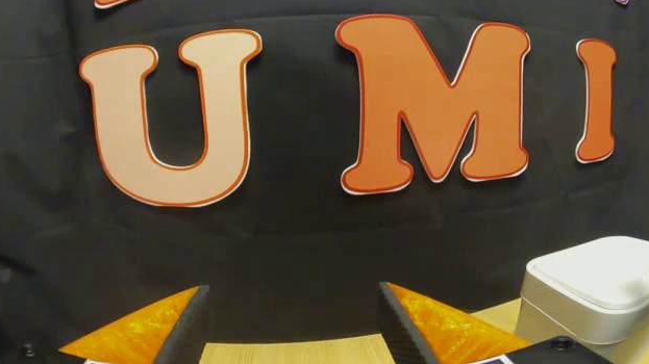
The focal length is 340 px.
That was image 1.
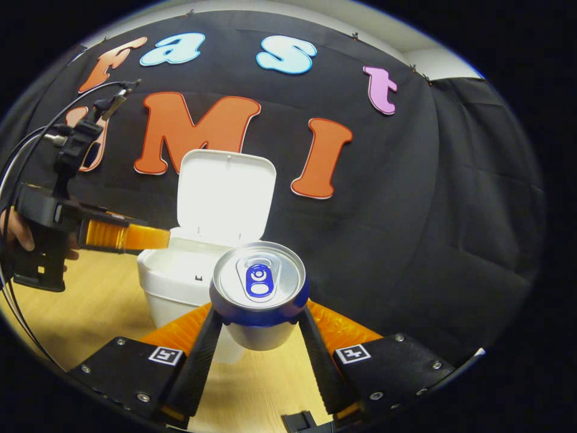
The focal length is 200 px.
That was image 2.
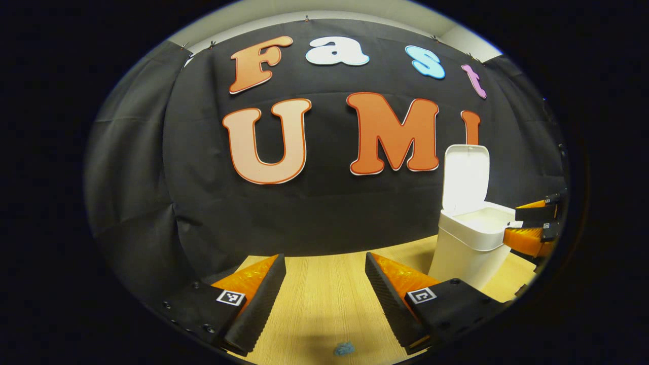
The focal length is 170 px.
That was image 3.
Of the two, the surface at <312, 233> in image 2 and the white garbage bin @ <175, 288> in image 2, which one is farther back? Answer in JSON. {"value": "surface at <312, 233> in image 2"}
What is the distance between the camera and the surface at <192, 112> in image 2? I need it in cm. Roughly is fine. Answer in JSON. {"value_cm": 40}
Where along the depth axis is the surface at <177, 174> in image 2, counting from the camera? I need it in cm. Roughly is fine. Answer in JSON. {"value_cm": 47}
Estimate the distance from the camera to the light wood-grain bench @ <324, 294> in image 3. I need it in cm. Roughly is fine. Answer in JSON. {"value_cm": 43}
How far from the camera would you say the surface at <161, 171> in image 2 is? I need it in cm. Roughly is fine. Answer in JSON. {"value_cm": 45}
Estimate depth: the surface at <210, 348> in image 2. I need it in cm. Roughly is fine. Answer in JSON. {"value_cm": 8}
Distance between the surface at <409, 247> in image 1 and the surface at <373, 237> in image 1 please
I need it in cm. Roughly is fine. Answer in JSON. {"value_cm": 8}
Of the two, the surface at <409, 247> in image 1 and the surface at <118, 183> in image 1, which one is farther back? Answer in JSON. {"value": "surface at <409, 247> in image 1"}
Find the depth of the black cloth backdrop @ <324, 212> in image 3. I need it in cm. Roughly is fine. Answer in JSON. {"value_cm": 63}
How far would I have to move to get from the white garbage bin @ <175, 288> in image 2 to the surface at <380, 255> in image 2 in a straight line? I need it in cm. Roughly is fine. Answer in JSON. {"value_cm": 71}
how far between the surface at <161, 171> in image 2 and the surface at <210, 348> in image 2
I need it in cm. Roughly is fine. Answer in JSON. {"value_cm": 55}
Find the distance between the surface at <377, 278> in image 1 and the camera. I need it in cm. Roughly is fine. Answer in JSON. {"value_cm": 65}
